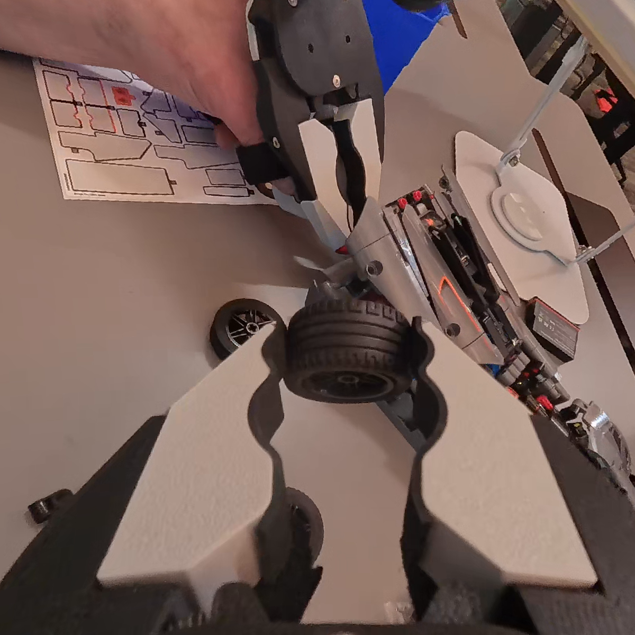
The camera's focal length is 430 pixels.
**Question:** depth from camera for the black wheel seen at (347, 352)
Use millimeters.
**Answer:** Roughly 125 mm.

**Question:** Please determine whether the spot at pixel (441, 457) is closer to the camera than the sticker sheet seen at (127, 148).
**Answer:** Yes.

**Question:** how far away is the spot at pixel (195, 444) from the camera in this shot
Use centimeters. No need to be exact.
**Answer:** Roughly 8 cm.

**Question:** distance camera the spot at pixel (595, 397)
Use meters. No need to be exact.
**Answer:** Roughly 0.37 m.

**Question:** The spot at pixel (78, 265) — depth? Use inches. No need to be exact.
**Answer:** Roughly 10 in.

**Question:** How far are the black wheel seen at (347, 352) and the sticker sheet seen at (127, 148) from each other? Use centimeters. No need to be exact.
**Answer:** Roughly 25 cm.

